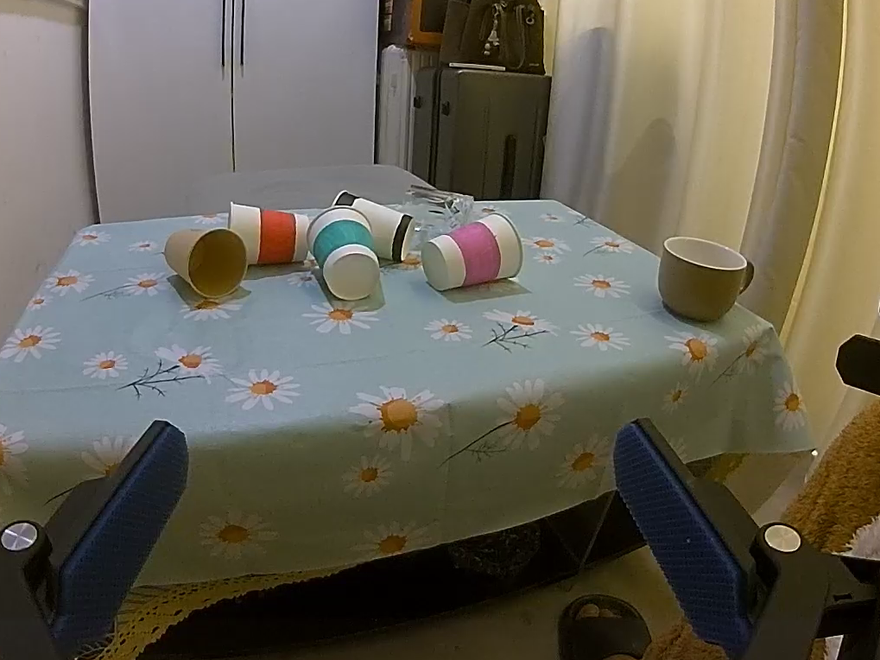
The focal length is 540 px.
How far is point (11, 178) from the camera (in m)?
0.97
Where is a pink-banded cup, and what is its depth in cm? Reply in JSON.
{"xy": [471, 252], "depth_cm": 54.5}
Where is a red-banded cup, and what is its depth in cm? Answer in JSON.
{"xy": [270, 233], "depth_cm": 57.4}
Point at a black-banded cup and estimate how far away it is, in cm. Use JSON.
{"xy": [385, 226], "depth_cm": 60.6}
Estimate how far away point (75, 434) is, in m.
0.31
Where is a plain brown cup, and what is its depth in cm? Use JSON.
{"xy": [207, 262], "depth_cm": 51.2}
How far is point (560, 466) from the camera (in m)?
0.44
